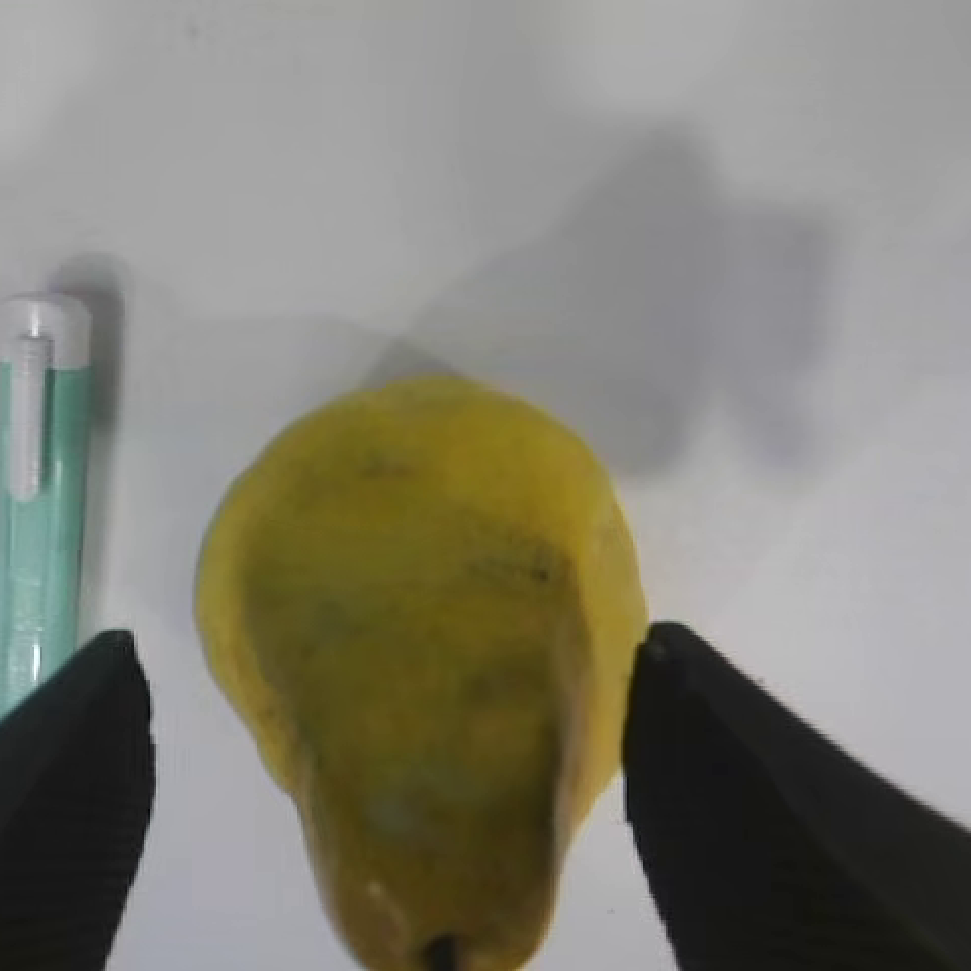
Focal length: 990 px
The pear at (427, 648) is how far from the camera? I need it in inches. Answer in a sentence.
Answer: The pear at (427, 648) sits about 4.4 inches away.
